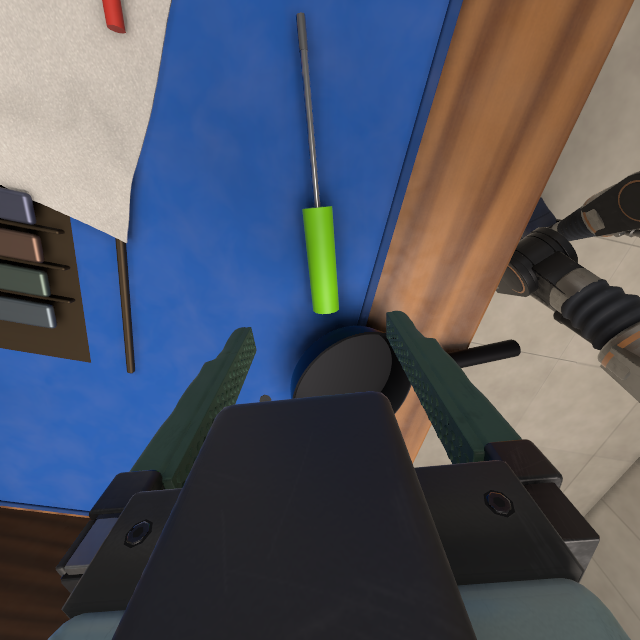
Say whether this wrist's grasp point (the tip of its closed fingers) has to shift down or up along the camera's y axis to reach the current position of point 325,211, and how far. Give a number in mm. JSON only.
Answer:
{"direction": "up", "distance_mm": 103}

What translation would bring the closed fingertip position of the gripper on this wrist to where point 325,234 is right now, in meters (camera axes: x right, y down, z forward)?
(0.005, -0.085, 0.081)

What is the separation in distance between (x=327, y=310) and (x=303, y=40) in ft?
0.69

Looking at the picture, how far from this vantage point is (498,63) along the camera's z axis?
0.767 feet

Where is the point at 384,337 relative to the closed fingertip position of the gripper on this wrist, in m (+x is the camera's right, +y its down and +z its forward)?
(0.075, 0.013, 0.150)

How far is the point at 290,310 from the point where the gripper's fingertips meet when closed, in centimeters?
14.4

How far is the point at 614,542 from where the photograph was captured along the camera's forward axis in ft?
4.88

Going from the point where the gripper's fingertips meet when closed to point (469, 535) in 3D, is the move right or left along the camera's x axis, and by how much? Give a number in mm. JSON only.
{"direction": "right", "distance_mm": 25}

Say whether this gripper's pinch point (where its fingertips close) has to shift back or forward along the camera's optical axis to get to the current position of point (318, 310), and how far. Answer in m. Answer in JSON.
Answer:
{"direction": "forward", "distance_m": 0.112}

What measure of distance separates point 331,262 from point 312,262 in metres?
0.02

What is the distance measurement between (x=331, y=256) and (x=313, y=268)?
20 millimetres

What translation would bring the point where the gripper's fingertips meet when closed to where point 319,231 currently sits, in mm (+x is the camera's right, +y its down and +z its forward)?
(0, -87, 79)

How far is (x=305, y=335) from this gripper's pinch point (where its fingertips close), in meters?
0.15

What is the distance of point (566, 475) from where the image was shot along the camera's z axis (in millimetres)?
1507

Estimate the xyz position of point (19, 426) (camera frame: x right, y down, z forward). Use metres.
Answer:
(-0.408, 0.144, 0.374)

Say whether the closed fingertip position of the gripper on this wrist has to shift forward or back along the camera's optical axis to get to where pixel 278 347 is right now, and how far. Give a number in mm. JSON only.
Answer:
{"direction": "forward", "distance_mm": 158}

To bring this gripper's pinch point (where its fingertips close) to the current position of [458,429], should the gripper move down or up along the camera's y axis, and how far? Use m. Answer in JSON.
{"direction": "down", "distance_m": 0.025}

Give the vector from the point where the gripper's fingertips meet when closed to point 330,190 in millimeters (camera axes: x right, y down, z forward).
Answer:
(10, -129, 91)

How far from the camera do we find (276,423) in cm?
4.4

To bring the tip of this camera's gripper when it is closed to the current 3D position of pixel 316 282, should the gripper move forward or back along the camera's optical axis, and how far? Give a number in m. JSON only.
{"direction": "forward", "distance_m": 0.100}
